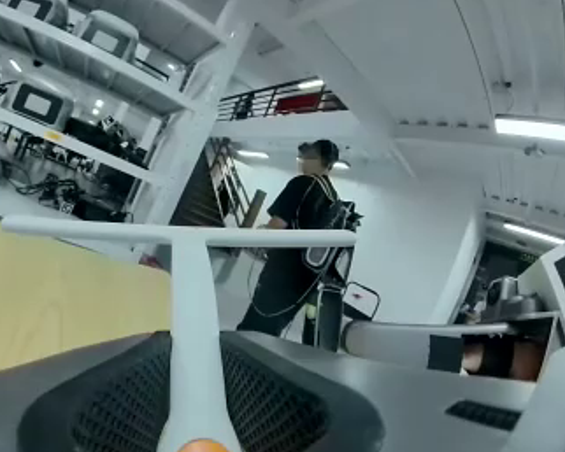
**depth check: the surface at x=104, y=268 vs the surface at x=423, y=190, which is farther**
the surface at x=423, y=190

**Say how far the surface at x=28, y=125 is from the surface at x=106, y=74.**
approx. 0.56 m

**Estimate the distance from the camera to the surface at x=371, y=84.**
approx. 2.79 m

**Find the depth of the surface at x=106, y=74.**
approx. 1.07 m

